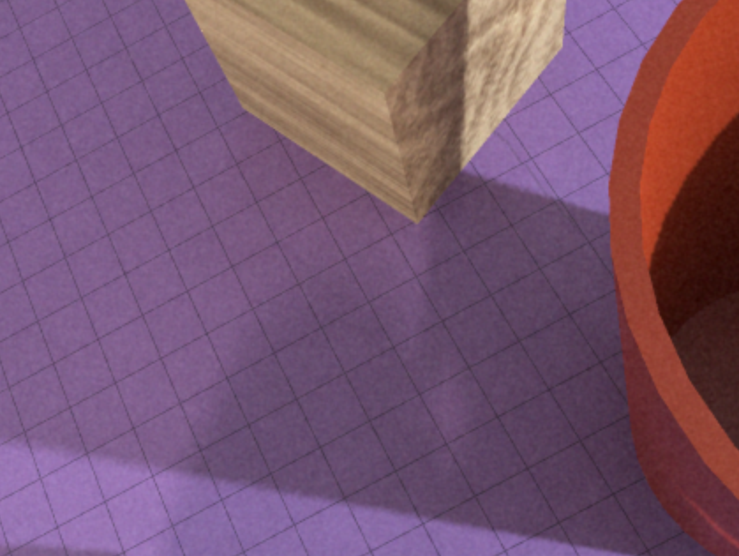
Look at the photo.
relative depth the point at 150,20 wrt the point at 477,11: 7.0 centimetres
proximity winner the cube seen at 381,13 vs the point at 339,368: the cube seen at 381,13
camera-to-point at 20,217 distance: 21.5 centimetres
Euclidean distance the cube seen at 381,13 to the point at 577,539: 10.3 centimetres
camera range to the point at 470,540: 17.3 centimetres
